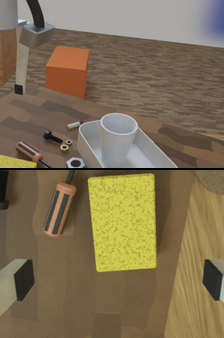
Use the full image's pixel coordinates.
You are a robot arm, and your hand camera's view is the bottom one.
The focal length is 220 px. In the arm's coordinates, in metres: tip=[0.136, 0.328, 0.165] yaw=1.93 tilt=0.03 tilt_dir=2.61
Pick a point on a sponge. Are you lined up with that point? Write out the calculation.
Sponge: at (123, 221)
Spot straight below the gripper: (116, 219)
Gap right in the picture ~ 0.009 m
Gap up in the picture ~ -0.002 m
Picture right, in the arm's axes = (cos(yaw), sin(yaw)) = (cos(1.93), sin(1.93)) = (-0.352, 0.936)
Picture up, in the arm's axes = (-sin(yaw), cos(yaw)) = (-0.936, -0.352)
Move = gap right * picture right + gap up * picture up = 0.009 * (-0.352, 0.936) + (-0.002) * (-0.936, -0.352) = (-0.001, 0.009) m
Goal = tip + move = (0.136, 0.328) + (-0.001, 0.009) = (0.135, 0.337) m
Length of the move = sqrt((-0.001)**2 + 0.009**2) = 0.009 m
Lined up (within 0.02 m)? 0.009 < 0.02, so yes
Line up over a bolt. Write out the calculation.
Bolt: at (1, 192)
Spot straight below the gripper: (116, 219)
Gap right in the picture ~ -0.128 m
Gap up in the picture ~ 0.028 m
Picture right, in the arm's axes = (cos(yaw), sin(yaw)) = (cos(1.93), sin(1.93)) = (-0.352, 0.936)
Picture up, in the arm's axes = (-sin(yaw), cos(yaw)) = (-0.936, -0.352)
Move = gap right * picture right + gap up * picture up = -0.128 * (-0.352, 0.936) + 0.028 * (-0.936, -0.352) = (0.019, -0.130) m
Goal = tip + move = (0.136, 0.328) + (0.019, -0.130) = (0.155, 0.198) m
Length of the move = sqrt(0.019**2 + (-0.130)**2) = 0.131 m
Lined up before the move (within 0.02 m)? 0.131 >= 0.02, so no
